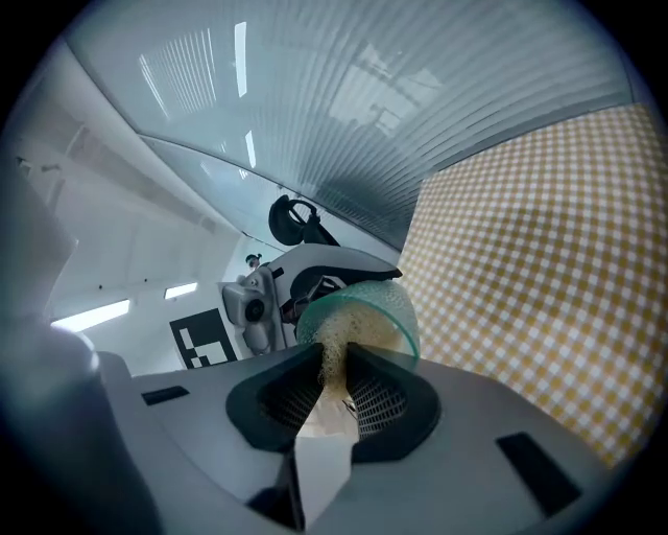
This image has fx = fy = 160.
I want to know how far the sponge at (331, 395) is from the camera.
I'd estimate 9.5 centimeters.
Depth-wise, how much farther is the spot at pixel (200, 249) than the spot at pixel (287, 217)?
About 226.6 centimeters.
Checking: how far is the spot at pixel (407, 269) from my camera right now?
I'd say 32.8 centimeters.
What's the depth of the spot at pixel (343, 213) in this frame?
85.4 centimeters from the camera.
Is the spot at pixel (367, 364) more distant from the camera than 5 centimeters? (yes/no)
yes
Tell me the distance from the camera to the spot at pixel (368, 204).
Somewhere near 68.0 centimeters.
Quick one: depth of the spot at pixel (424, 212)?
It's roughly 34.0 centimeters from the lens.
